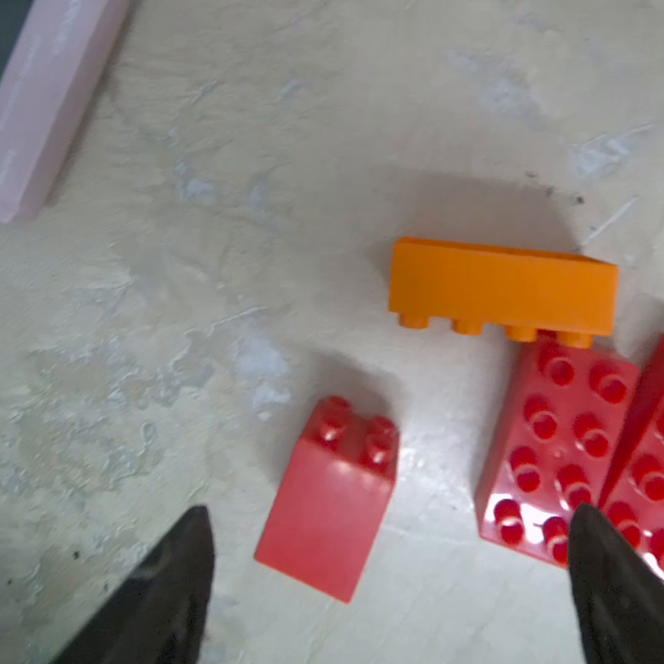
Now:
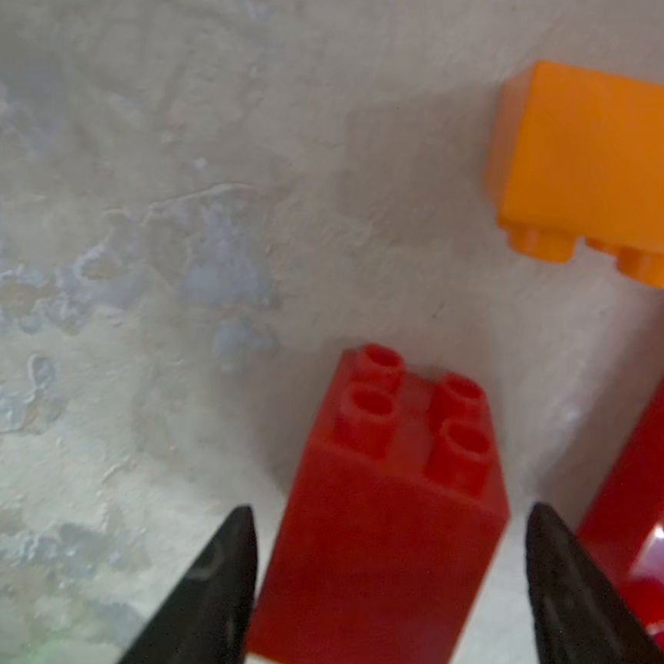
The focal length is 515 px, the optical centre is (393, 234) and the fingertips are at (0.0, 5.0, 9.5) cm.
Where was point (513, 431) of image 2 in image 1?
[430, 429]
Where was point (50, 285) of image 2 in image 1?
[154, 378]
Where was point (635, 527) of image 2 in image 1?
[494, 469]
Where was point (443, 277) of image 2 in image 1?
[380, 344]
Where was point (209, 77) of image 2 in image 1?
[243, 251]
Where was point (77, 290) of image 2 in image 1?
[170, 379]
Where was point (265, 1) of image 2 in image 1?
[271, 209]
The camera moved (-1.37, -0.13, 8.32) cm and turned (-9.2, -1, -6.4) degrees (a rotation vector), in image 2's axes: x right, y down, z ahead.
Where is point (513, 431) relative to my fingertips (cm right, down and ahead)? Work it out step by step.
Same point in image 1: (430, 429)
Lens distortion: small
Without the rotation = (430, 429) rotated by (9.2, 1, 6.4) degrees = (421, 343)
Disparity in x = 421 - 513 = -92 px
Pixels from centre = 421 - 393 = 28 px
Depth = (focal length * move right - pixels from centre * move ahead) / disparity = (515 * (-1.37) - 28 * 8.32) / (-92) = (-705.55 - 232.96) / (-92) = -938.51 / (-92) = 10.2 cm
Right of the camera ~ 2.4 cm
Down from the camera ~ 3.7 cm
Offset = (right, down, depth) - fingertips = (2.4, 3.7, 10.2) - (0.0, 5.0, 9.5) = (2.4, -1.3, 0.7) cm
Would the fingertips close on that exact spot? maybe
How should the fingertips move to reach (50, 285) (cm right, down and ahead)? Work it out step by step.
Same point in image 1: (154, 378)
Lens distortion: small
Without the rotation = (154, 378) rotated by (9.2, 1, 6.4) degrees = (162, 266)
Disparity in x = 162 - 50 = 112 px
Pixels from centre = 162 - 393 = -231 px
Depth = (focal length * move right - pixels from centre * move ahead) / disparity = (515 * (-1.37) - (-231) * 8.32) / 112 = (-705.55 - (-1921.92)) / 112 = 1216.37 / 112 = 10.9 cm
Right of the camera = (x - centre x) * depth / focal length = (50 - 393) * 10.9 / 515 = -7.3 cm
Down from the camera = (y - centre y) * depth / focal length = (285 - 234) * 10.9 / 515 = 1.1 cm
Offset = (right, down, depth) - fingertips = (-7.3, 1.1, 10.9) - (0.0, 5.0, 9.5) = (-7.3, -3.9, 1.4) cm
Would the fingertips close on that exact spot? no
